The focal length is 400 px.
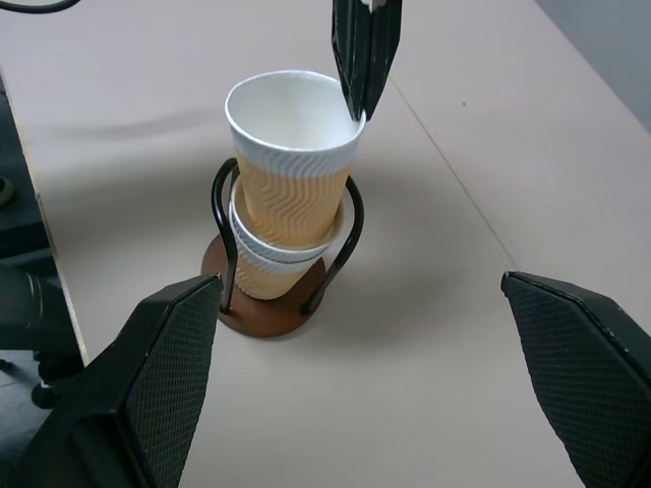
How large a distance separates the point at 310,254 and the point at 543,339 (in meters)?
0.165

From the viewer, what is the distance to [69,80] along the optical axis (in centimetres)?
38.4

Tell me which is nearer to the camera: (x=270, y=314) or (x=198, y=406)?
(x=198, y=406)

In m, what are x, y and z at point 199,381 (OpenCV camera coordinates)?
(-0.026, 0.029, 0.085)

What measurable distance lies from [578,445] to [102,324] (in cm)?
31.0

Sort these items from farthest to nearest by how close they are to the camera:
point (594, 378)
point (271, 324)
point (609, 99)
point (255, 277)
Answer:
point (609, 99), point (271, 324), point (255, 277), point (594, 378)

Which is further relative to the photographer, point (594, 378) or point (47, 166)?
point (47, 166)

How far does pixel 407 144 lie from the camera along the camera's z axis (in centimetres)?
46.7

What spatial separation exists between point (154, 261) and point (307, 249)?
0.158m

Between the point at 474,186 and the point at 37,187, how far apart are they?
0.437 metres

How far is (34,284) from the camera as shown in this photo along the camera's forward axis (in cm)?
47.4

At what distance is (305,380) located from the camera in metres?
0.317

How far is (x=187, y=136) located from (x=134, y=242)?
12.1 cm

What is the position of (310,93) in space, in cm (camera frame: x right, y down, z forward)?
(-0.6, -8.1, 21.4)

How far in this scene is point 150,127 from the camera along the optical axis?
38.3 cm

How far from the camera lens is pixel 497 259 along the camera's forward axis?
1.387ft

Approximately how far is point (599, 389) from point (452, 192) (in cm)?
40.5

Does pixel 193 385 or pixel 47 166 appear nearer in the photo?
pixel 193 385

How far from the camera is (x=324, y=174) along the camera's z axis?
0.629 feet

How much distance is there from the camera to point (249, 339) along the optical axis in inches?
12.57

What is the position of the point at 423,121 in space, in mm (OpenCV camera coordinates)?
(125, -151, 492)

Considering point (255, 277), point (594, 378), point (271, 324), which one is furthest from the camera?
point (271, 324)

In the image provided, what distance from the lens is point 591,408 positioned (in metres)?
0.070
